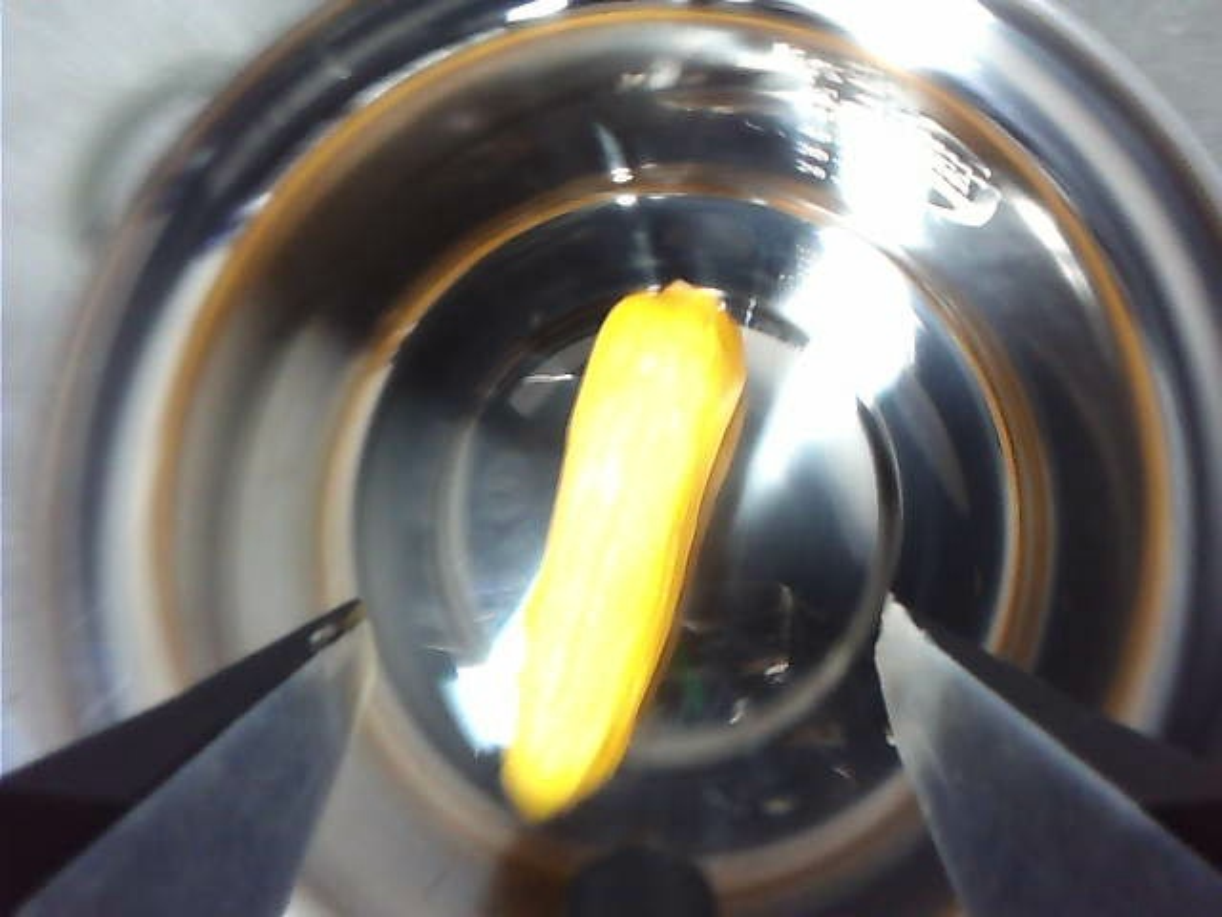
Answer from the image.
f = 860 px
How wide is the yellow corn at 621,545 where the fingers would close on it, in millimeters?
It measures about 34mm.
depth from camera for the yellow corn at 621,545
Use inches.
Somewhere near 7.8in.
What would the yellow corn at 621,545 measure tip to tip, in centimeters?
Probably 13.3cm.
